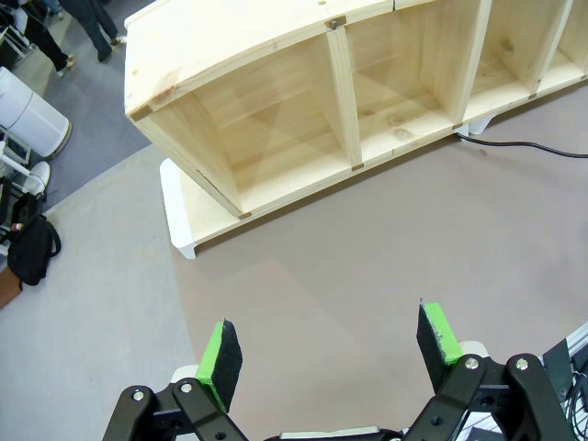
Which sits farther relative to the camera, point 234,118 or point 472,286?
point 234,118

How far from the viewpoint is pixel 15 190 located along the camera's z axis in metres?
1.95

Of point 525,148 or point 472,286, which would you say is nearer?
point 472,286

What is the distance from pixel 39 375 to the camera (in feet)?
5.05

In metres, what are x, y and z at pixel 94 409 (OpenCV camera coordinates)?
(-1.095, 1.009, 1.392)

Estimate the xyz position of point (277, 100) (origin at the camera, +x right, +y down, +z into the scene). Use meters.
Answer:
(-0.030, -0.223, 0.566)

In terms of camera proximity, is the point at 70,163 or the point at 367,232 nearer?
the point at 367,232

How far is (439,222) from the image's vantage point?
506mm

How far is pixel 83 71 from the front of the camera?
8.265 feet

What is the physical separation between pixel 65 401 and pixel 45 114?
79.03 inches

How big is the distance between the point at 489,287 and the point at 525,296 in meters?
0.07

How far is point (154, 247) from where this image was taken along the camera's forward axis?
1621 millimetres

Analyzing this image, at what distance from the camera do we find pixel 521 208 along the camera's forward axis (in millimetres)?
476

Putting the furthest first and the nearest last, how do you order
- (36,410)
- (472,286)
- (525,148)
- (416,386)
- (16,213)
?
(16,213), (36,410), (525,148), (472,286), (416,386)

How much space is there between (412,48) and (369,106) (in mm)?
131

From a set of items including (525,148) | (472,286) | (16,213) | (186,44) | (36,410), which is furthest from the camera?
(16,213)

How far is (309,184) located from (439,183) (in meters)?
0.23

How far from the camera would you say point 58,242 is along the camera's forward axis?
5.923ft

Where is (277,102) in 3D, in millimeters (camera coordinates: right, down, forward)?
(-29, -221, 572)

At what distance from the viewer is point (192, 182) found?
1.899 ft

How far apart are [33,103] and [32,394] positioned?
6.736 feet

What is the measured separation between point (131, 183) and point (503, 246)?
188.9 cm

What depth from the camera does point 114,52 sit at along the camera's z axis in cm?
244.9
